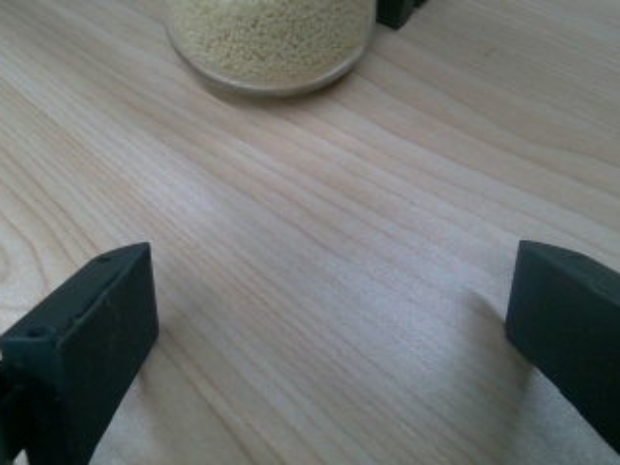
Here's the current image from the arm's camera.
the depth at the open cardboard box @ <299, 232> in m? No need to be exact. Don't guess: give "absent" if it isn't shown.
absent
